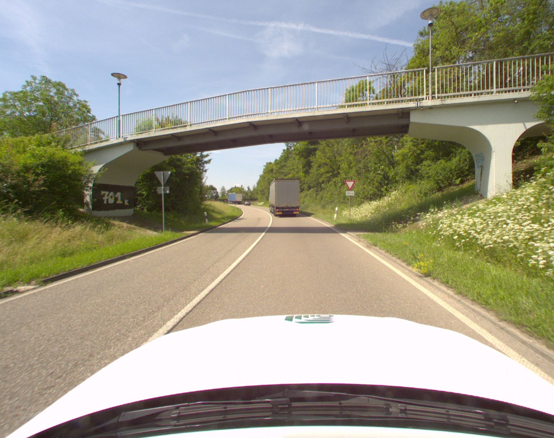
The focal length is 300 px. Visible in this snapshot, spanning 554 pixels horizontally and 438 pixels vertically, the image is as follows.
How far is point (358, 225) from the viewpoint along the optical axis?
1604 centimetres

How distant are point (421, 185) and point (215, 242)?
42.3 ft

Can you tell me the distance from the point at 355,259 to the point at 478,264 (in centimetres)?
284

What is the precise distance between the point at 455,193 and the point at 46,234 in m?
15.9

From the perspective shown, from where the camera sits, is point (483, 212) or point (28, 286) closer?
point (28, 286)

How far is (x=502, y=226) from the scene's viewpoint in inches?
254

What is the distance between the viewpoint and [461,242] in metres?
7.82

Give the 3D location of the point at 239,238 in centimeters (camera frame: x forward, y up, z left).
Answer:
(1374, -83, 159)

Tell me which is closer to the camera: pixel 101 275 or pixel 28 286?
pixel 28 286

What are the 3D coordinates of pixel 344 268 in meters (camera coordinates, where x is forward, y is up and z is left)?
(6.81, -1.10, -1.57)

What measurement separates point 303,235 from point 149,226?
35.2 ft

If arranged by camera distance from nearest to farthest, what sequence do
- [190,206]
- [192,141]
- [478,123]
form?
[478,123] < [192,141] < [190,206]

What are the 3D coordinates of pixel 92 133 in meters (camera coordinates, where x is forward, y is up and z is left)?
(17.88, 4.81, 10.34)

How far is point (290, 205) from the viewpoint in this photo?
98.7 feet

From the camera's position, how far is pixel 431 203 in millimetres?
13017

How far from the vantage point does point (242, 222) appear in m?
25.4

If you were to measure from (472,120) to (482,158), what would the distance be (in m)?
2.13

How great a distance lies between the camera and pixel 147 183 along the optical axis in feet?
73.4

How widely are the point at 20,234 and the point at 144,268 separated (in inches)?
213

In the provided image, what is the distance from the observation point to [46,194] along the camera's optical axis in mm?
13410

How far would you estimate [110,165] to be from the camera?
59.5ft

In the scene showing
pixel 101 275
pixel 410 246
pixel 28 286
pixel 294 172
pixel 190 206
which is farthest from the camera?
pixel 294 172

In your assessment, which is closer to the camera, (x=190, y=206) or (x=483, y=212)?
(x=483, y=212)
